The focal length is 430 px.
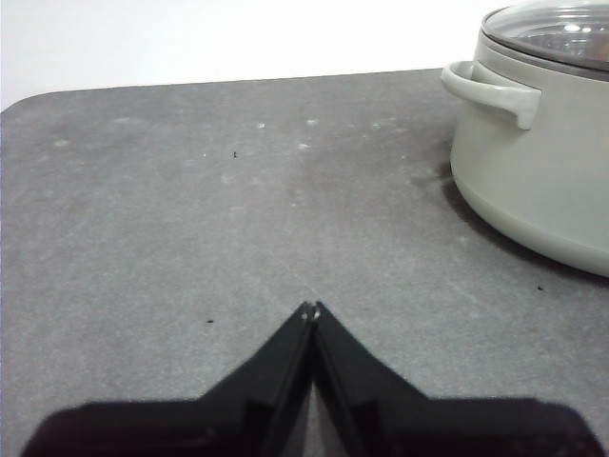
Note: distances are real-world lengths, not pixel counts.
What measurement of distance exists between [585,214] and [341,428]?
0.237 meters

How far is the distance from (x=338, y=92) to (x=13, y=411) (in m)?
0.537

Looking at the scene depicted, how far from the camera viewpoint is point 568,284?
293 mm

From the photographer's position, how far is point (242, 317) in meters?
0.275

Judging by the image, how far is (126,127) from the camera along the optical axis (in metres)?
0.544

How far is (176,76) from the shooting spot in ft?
2.285

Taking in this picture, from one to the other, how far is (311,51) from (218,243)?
1.545 ft

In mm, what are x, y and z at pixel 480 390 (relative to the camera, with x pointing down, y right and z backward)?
(85, 89, -229)

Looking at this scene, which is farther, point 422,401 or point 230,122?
point 230,122

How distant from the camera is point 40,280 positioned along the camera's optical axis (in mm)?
308

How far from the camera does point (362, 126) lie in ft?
1.735

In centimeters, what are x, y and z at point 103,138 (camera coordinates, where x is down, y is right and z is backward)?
(-10.8, -24.8, -51.7)

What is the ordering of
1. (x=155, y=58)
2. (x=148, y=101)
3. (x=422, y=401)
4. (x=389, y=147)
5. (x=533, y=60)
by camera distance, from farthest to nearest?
(x=155, y=58)
(x=148, y=101)
(x=389, y=147)
(x=533, y=60)
(x=422, y=401)

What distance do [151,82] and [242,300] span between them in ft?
1.777

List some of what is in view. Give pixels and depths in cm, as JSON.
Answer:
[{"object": "pot", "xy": [533, 171], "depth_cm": 27.2}]

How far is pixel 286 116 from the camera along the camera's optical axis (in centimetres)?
56.0

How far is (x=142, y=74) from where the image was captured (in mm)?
689

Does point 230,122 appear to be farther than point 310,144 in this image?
Yes
